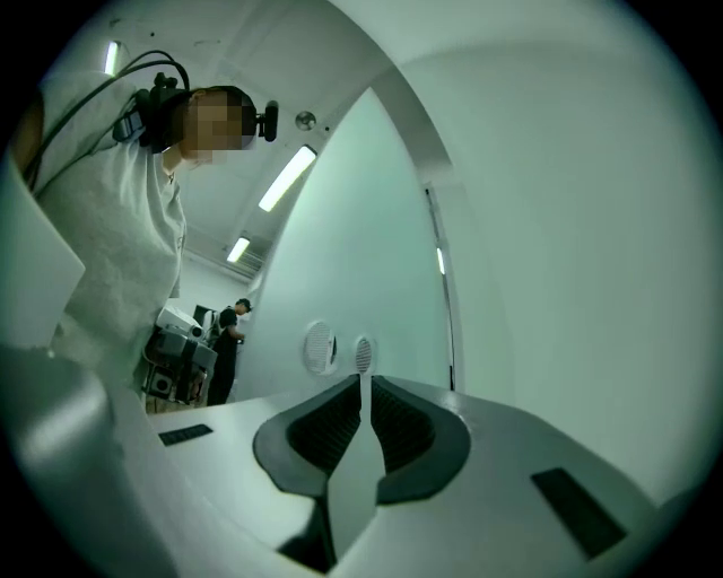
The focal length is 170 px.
The camera's distance to the spot at pixel (235, 280) comes out to 4.12 metres.
Behind the spot at pixel (225, 176), at a greater camera distance, sits the spot at pixel (208, 271), by 1.48 metres.
The depth of the spot at pixel (241, 243) is 2.69 metres.
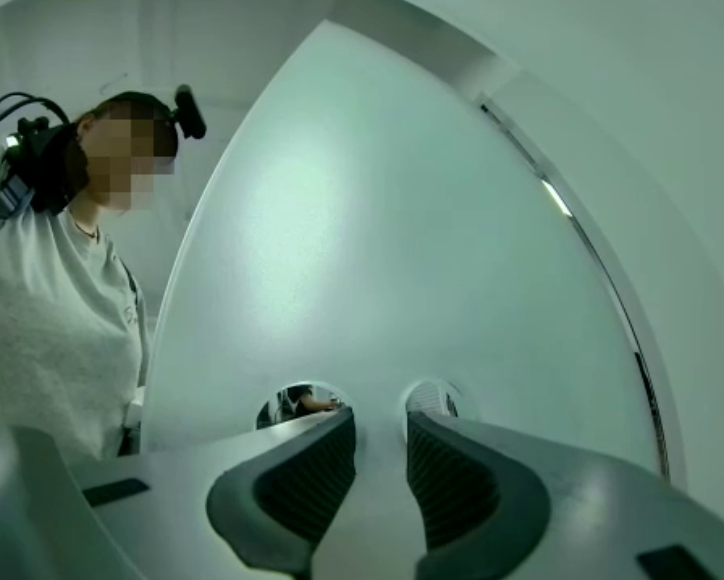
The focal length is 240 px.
The camera's distance to the spot at pixel (243, 97) comes out to 1.65 metres.
Behind the spot at pixel (188, 152), at a greater camera distance, sits the spot at pixel (164, 251), by 0.90 metres.
The depth of the spot at pixel (558, 194) is 0.60 metres.
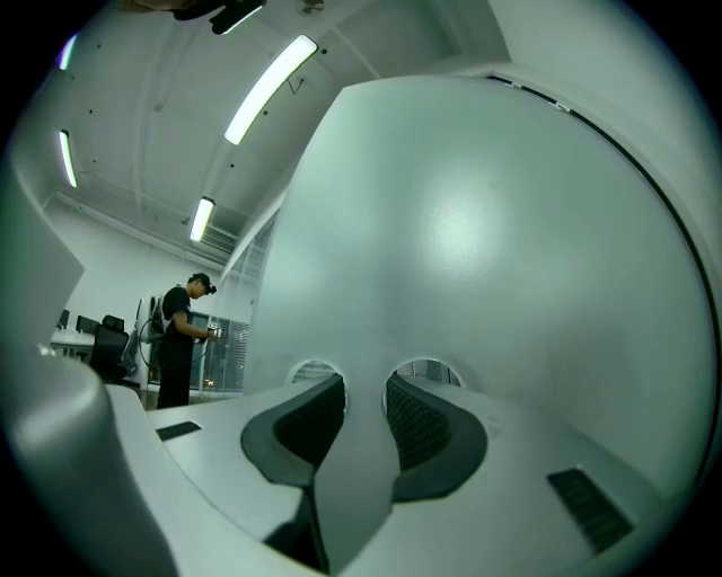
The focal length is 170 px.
The camera's distance to the spot at pixel (253, 245) comes out to 1.65 metres.
The depth of the spot at pixel (261, 200) is 2.56 metres.
